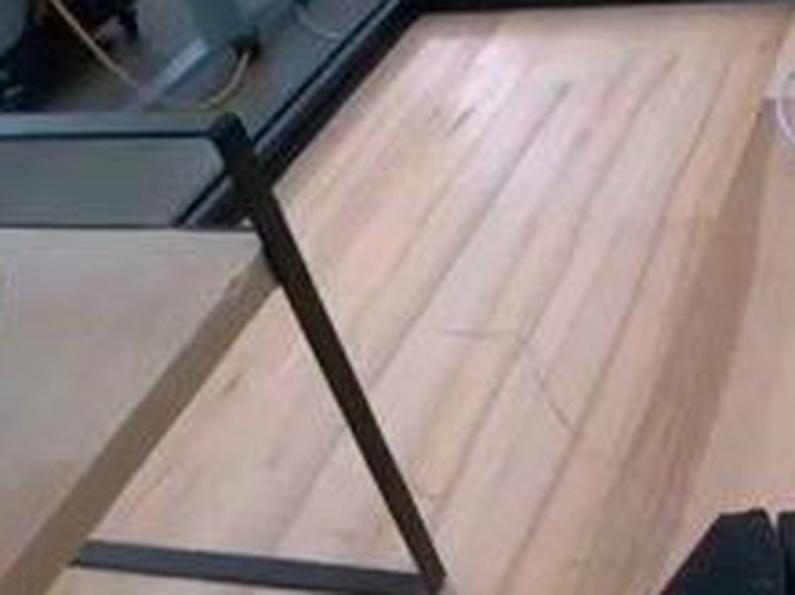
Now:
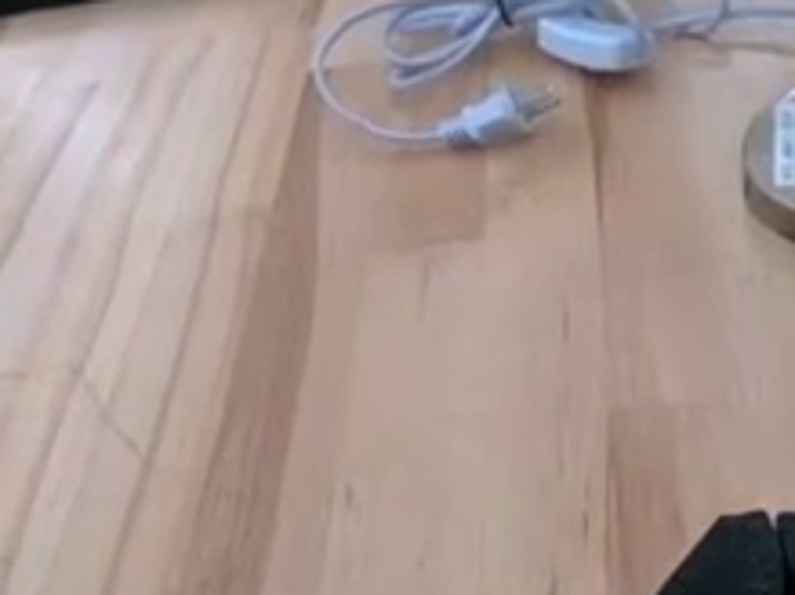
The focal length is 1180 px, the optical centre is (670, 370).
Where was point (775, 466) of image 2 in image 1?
out of view
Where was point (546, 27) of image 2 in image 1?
out of view
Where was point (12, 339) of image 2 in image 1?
[473, 300]
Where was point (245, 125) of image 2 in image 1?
[700, 140]
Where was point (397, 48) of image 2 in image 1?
out of view
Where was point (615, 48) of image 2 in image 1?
out of view
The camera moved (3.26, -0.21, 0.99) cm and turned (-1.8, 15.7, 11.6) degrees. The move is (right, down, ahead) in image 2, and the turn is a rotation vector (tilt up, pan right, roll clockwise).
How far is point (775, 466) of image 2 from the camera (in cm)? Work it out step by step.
Same point in image 1: out of view, so can't triangulate
Estimated depth ≈ 37.4 cm
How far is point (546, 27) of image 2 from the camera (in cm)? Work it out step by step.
Same point in image 1: out of view, so can't triangulate
Estimated depth ≈ 55.0 cm
